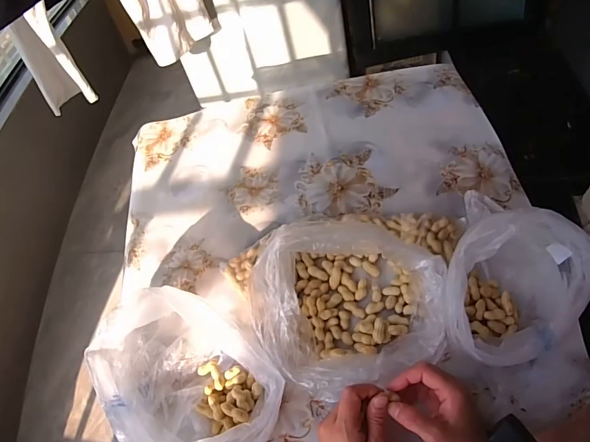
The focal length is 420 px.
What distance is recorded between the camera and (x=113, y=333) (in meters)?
0.464

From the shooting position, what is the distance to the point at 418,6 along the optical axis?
1.223 metres

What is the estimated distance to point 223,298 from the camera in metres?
0.543

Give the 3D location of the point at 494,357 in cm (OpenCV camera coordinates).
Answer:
(21.3, 14.4, 39.5)

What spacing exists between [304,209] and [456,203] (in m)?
0.217

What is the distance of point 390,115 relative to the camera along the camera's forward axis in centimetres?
67.4

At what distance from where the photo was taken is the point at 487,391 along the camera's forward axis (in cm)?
41.6

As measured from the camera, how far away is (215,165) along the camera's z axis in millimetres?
676

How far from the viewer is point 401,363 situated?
0.429m

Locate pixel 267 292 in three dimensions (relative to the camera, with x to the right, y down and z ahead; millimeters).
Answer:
(-30, 78, 454)

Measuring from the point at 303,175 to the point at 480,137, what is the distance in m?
0.293

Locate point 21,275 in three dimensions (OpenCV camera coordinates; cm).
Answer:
(-84.4, 17.1, 110.3)

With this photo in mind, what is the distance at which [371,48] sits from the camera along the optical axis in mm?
1330

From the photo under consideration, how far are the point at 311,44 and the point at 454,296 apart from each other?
1019 mm

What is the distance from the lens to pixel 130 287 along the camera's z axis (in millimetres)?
566
